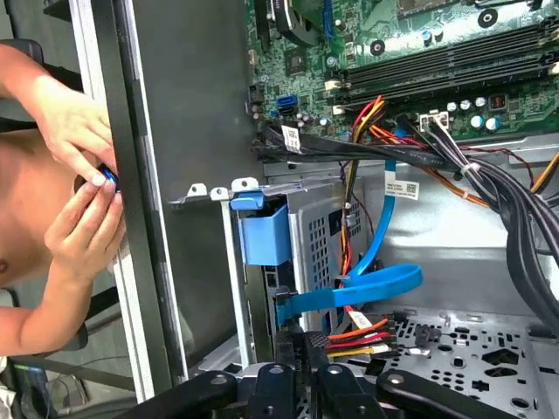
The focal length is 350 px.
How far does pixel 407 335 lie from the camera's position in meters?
0.273

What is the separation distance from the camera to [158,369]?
22.0 cm

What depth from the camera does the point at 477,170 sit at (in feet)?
0.646

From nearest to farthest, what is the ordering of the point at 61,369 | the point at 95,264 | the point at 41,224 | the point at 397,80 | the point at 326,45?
the point at 397,80
the point at 326,45
the point at 95,264
the point at 41,224
the point at 61,369

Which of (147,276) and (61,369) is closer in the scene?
(147,276)

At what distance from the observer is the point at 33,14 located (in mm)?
1894

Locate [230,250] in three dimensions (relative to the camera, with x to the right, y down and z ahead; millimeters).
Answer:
(-27, 22, 200)

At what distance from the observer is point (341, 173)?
249mm

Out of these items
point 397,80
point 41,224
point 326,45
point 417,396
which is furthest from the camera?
point 41,224

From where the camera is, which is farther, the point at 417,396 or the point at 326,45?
the point at 326,45

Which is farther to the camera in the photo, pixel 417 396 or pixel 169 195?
pixel 169 195

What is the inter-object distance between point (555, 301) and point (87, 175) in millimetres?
437

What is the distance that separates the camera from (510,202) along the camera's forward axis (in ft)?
0.607

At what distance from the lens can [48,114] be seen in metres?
0.423

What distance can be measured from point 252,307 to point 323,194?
0.085 metres

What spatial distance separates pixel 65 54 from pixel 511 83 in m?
2.173

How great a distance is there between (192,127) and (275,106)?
10.5 centimetres

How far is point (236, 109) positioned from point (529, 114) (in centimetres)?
22.0

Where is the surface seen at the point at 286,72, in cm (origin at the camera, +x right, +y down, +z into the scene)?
(0.8, -12.8, 31.2)

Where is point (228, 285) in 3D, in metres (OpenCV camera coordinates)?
(-0.041, 0.059, 0.288)

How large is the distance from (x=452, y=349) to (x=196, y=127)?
24.5 centimetres

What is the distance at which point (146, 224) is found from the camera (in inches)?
8.04

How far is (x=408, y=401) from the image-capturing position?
100 millimetres
